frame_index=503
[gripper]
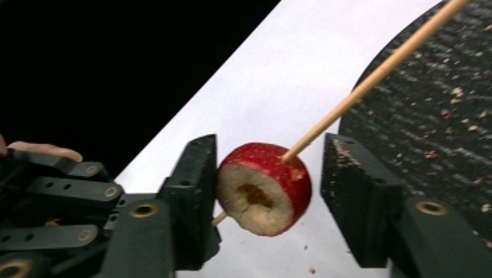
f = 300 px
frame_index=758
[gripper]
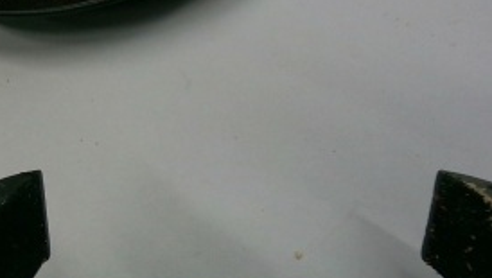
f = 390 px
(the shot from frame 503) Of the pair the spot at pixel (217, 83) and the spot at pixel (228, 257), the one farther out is the spot at pixel (217, 83).
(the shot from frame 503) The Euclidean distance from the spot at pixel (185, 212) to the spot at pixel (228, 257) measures 15 centimetres.
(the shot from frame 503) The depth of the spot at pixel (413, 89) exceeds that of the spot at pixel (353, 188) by 10 centimetres.
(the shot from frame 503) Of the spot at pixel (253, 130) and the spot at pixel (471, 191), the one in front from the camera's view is the spot at pixel (471, 191).
